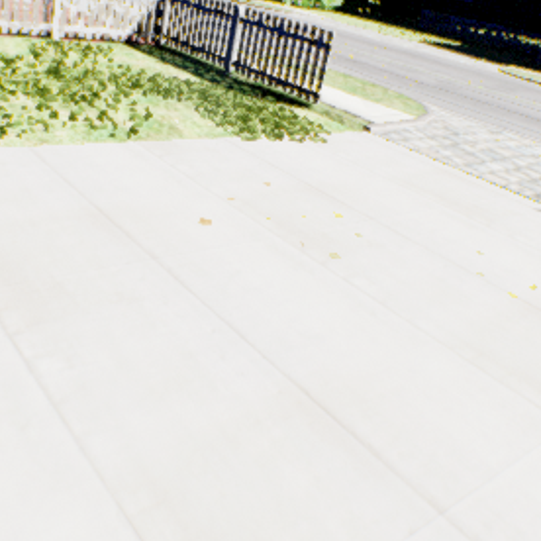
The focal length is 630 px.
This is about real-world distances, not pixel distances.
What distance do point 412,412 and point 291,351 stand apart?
30.0 inches

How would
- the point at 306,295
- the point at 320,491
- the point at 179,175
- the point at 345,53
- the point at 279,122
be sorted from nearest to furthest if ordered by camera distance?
the point at 320,491
the point at 306,295
the point at 179,175
the point at 279,122
the point at 345,53

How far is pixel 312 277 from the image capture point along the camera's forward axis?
4.87 metres

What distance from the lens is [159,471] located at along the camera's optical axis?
9.49 feet

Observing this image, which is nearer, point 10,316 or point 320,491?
point 320,491

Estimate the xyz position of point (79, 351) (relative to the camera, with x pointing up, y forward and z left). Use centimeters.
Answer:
(-43, 348, 107)

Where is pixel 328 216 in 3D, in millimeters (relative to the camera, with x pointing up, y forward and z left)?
(549, 6062, -534)

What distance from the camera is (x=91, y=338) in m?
3.61

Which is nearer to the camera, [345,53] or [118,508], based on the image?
[118,508]

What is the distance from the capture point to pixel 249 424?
329 centimetres

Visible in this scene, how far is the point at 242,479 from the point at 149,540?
52 cm

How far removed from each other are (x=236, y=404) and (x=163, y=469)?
0.60 m

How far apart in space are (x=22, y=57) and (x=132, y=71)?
1821 mm

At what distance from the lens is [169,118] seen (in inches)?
318

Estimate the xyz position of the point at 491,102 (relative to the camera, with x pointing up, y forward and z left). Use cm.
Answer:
(394, 1450, -504)

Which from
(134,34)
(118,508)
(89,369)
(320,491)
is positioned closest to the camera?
(118,508)

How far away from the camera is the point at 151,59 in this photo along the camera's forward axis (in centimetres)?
1159

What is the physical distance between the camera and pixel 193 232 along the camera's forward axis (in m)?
5.13

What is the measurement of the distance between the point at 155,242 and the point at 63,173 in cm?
150

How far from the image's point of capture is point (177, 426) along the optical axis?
3160 mm

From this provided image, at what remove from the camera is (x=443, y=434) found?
3.58 metres

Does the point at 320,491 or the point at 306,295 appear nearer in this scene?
the point at 320,491

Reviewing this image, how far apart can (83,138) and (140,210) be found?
1936 millimetres
